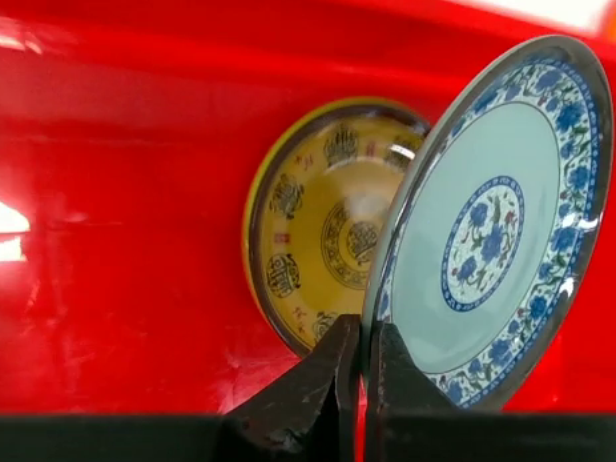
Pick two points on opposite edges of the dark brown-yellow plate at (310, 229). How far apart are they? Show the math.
True size ≈ 12.8 cm
Opposite edges: (275, 330), (361, 98)
Size in the image = sqrt((361 - 275)^2 + (330 - 98)^2) = 247 px
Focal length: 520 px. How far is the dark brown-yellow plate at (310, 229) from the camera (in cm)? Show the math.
Depth = focal length * true size / size in the image = 520 * 12.8 / 247 = 26.9 cm
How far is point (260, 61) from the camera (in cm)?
26.5
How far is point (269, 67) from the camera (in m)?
0.268
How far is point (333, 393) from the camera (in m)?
0.090
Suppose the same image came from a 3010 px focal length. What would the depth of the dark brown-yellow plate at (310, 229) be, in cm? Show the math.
Depth = focal length * true size / size in the image = 3010 * 12.8 / 247 = 156.0 cm
